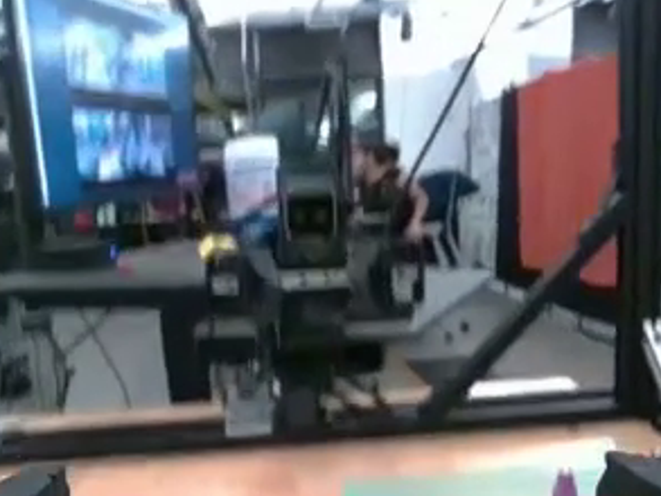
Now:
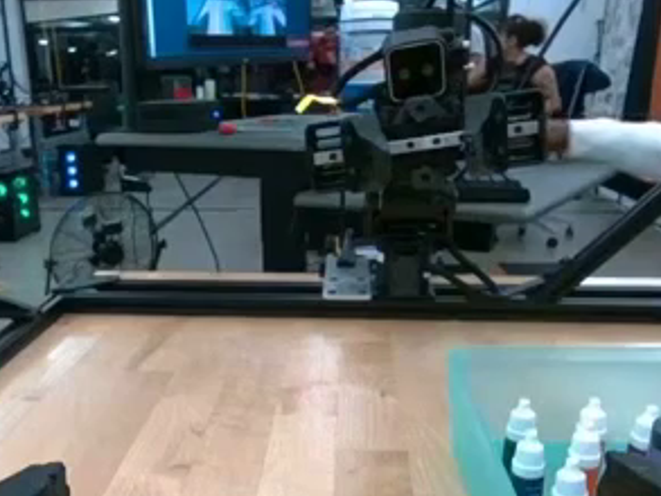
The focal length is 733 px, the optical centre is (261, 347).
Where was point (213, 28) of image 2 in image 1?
[103, 173]
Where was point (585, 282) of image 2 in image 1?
[470, 395]
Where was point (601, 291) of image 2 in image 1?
[485, 402]
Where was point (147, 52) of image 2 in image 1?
[40, 200]
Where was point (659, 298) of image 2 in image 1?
[538, 404]
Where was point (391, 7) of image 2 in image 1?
[272, 147]
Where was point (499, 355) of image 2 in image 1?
[390, 486]
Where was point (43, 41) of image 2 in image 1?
out of view
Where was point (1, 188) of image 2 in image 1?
out of view
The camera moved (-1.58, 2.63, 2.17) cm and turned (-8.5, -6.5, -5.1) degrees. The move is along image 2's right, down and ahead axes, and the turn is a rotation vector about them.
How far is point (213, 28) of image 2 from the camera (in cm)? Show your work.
In image 1: (103, 173)
Lens distortion: small
Without the rotation = (103, 173) rotated by (8.5, 6.5, 5.1) degrees = (204, 47)
Parallax in y = 47 - 28 = 19 px
Pixels from centre = 47 - 347 = -300 px
Depth = (focal length · move down - pixels from centre · move ahead) / parallax = (733 · 2.63 - (-300) · 2.17) / 19 = (1927.79 - (-651)) / 19 = 2578.79 / 19 = 135.7 cm
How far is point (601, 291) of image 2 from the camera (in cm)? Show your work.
In image 1: (485, 402)
Lens distortion: small
Without the rotation = (485, 402) rotated by (8.5, 6.5, 5.1) degrees = (578, 317)
Parallax in y = 317 - 291 = 26 px
Pixels from centre = 317 - 347 = -30 px
Depth = (focal length · move down - pixels from centre · move ahead) / parallax = (733 · 2.63 - (-30) · 2.17) / 26 = (1927.79 - (-65.1)) / 26 = 1992.89 / 26 = 76.6 cm
